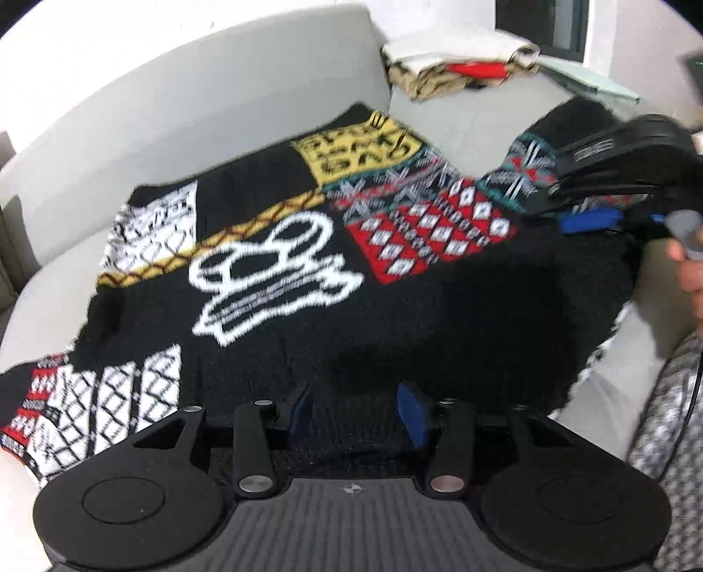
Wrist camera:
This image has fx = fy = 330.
Query: Camera-to-point at (216, 395) range (inches)?
Result: 8.5
Query: What's the camera's distance to the sofa seen at (197, 101) (inches)? Write missing for anything that's not in the picture.
Result: 16.7
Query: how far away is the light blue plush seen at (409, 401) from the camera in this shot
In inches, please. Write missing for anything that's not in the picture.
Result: missing
Query: what is distance between the point at (490, 280) and the point at (88, 441)
In inches, please.
Result: 14.1
Query: Is the sweater seen at (307, 281) set back farther from the camera than the point at (247, 469)? Answer yes or no. Write missing for anything that's not in the picture.
Result: yes
